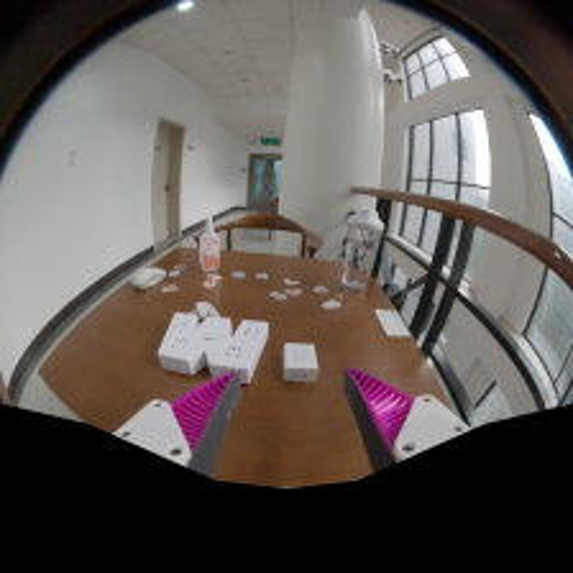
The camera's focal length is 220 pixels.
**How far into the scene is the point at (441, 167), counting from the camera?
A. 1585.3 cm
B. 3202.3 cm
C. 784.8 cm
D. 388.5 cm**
D.

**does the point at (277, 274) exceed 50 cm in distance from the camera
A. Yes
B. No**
A.

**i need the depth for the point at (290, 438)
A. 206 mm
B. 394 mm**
A.

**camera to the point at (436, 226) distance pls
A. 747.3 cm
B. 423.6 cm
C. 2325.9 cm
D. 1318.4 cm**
B.

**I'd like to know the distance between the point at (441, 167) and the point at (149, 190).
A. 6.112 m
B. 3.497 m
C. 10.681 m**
A.

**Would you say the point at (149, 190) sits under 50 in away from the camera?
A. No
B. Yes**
A.

